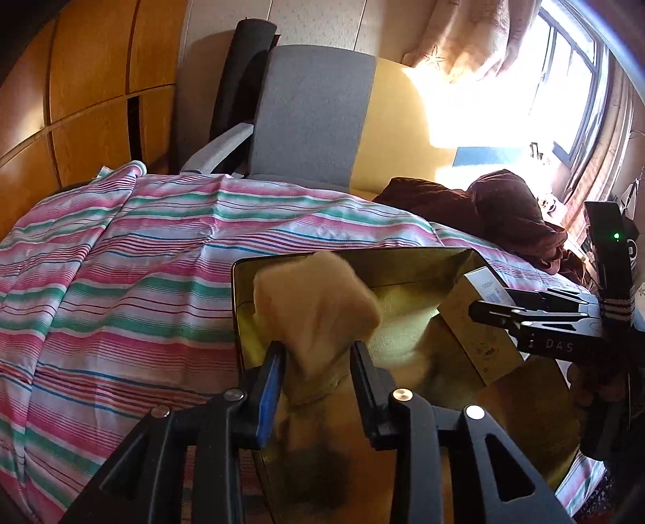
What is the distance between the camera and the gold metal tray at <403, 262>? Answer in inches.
9.2 inches

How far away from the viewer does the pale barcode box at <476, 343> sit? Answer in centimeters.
18.7 centimeters

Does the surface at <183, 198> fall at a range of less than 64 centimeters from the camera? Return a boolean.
true

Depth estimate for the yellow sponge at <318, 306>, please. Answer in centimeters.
12.5 centimeters

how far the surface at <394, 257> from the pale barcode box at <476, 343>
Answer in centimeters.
11.3 centimeters

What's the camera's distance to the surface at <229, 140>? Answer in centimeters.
58.2 centimeters

